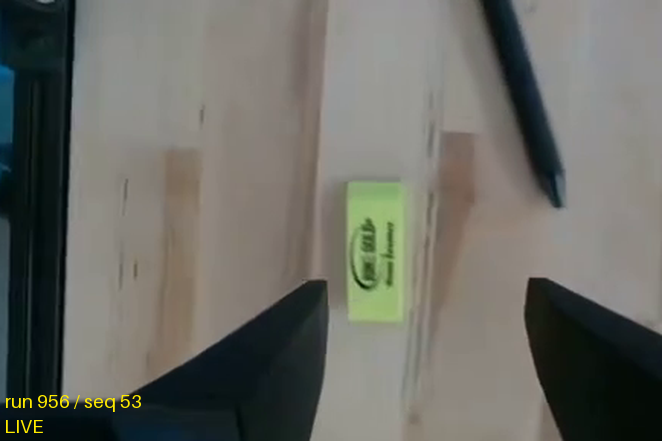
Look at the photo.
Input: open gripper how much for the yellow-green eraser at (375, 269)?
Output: 0.8 inches
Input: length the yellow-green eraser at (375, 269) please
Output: 2.0 inches
